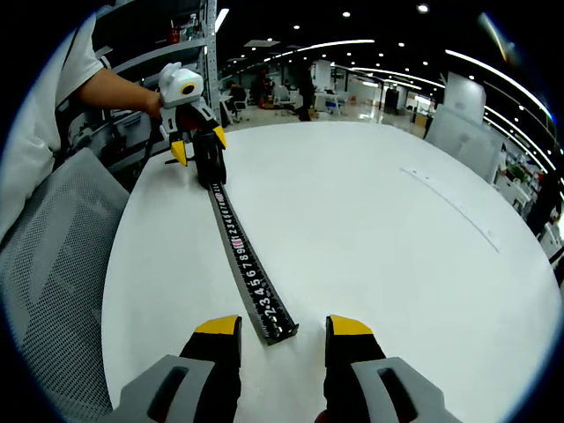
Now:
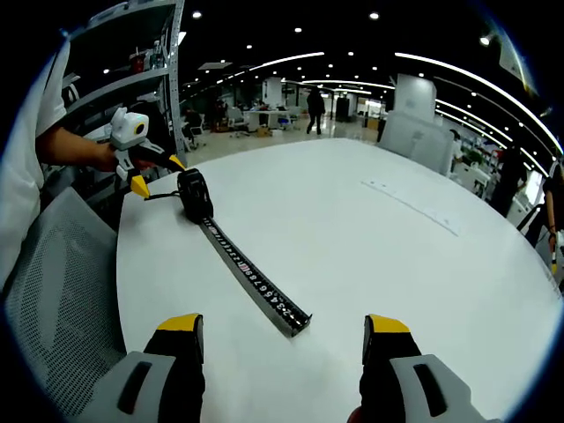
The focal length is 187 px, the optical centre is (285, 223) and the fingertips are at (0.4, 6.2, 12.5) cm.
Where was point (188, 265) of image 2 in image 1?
[182, 233]
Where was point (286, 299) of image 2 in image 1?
[274, 294]
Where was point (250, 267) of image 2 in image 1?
[245, 244]
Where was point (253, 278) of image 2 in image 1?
[243, 259]
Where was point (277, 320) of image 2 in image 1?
[255, 319]
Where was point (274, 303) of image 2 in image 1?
[258, 296]
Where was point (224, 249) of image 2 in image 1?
[223, 219]
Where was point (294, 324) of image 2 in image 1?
[274, 330]
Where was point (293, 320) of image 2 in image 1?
[274, 324]
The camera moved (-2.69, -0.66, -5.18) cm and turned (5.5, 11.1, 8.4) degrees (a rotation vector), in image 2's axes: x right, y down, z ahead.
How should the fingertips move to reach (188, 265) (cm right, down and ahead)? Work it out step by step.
In image 1: (182, 233)
Lens distortion: large, but it mostly cancels out here
Without the rotation = (182, 233) rotated by (-5.5, -11.1, -8.4) degrees = (131, 274)
Parallax in x = 131 - 188 = -57 px
Pixels from centre = 131 - 285 = -154 px
Depth = (focal length × move right - pixels from centre × move ahead) / parallax = (187 × (-2.69) - (-154) × (-5.18)) / (-57) = (-503.03 - 797.72) / (-57) = -1300.75 / (-57) = 22.8 cm
Right of the camera ≈ -13.4 cm
Down from the camera ≈ 5.8 cm
Offset = (right, down, depth) - fingertips = (-13.4, 5.8, 22.8) - (0.4, 6.2, 12.5) = (-13.8, -0.4, 10.3) cm
Between the fingers? no
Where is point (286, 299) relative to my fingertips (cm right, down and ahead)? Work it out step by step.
In image 1: (274, 294)
Lens distortion: small
Without the rotation = (274, 294) rotated by (-5.5, -11.1, -8.4) degrees = (248, 321)
Parallax in x = 248 - 286 = -38 px
Pixels from centre = 248 - 285 = -37 px
Depth = (focal length × move right - pixels from centre × move ahead) / parallax = (187 × (-2.69) - (-37) × (-5.18)) / (-38) = (-503.03 - 191.66) / (-38) = -694.69 / (-38) = 18.3 cm
Right of the camera ≈ 0.2 cm
Down from the camera ≈ 7.9 cm
Offset = (right, down, depth) - fingertips = (0.2, 7.9, 18.3) - (0.4, 6.2, 12.5) = (-0.2, 1.7, 5.8) cm
Between the fingers? no
